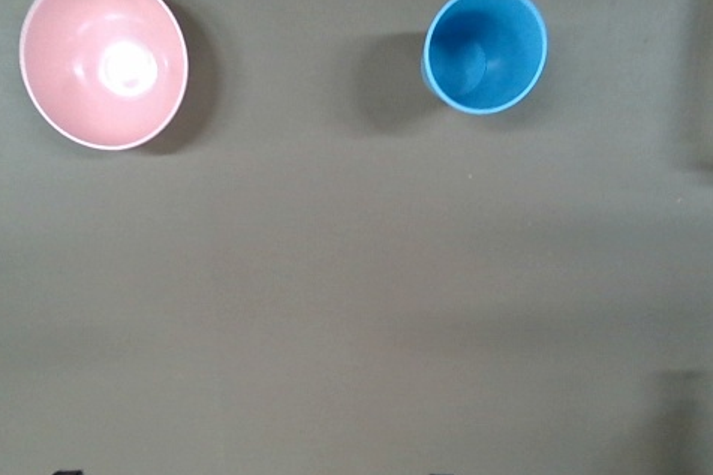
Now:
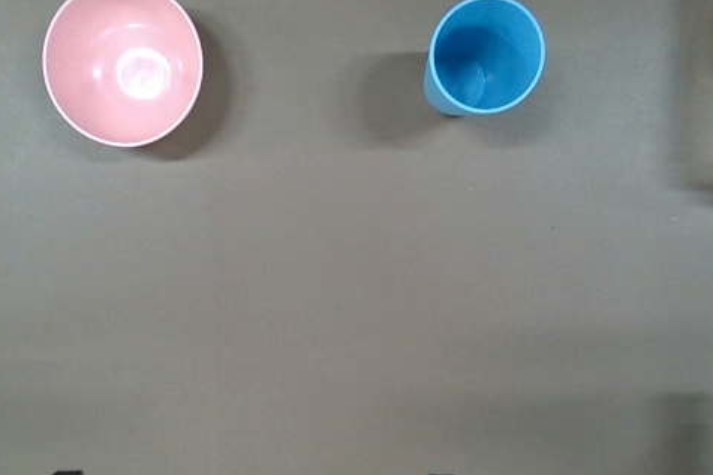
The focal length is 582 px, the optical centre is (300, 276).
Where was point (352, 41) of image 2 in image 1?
[345, 22]
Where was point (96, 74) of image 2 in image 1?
[77, 70]
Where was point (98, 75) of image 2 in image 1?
[79, 72]
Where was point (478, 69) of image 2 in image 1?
[478, 50]
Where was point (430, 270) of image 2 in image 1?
[428, 258]
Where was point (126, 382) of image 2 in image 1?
[132, 373]
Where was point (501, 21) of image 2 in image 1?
[499, 10]
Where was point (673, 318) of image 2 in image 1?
[672, 299]
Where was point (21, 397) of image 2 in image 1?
[31, 389]
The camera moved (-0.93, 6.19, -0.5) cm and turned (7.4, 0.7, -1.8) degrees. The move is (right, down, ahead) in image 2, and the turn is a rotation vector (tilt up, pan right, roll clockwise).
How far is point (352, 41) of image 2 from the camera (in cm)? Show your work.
Match in image 1: (345, 22)
Lens distortion: small
Corrected for the turn = (345, 22) rotated by (-7.4, -0.7, 1.8) degrees = (342, 109)
Shift in y = 109 - 41 = 68 px
Pixels from centre = 109 - 276 = -167 px
Depth = (focal length × move down - pixels from centre × move ahead) / shift = (582 × 6.19 - (-167) × (-0.5)) / 68 = (3602.58 - 83.5) / 68 = 3519.08 / 68 = 51.8 cm
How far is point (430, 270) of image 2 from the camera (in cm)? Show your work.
Match in image 1: (428, 258)
Lens distortion: small
Corrected for the turn = (428, 258) rotated by (-7.4, -0.7, 1.8) degrees = (420, 337)
Shift in y = 337 - 270 = 67 px
Pixels from centre = 337 - 276 = 61 px
Depth = (focal length × move down - pixels from centre × move ahead) / shift = (582 × 6.19 - 61 × (-0.5)) / 67 = (3602.58 - (-30.5)) / 67 = 3633.08 / 67 = 54.2 cm
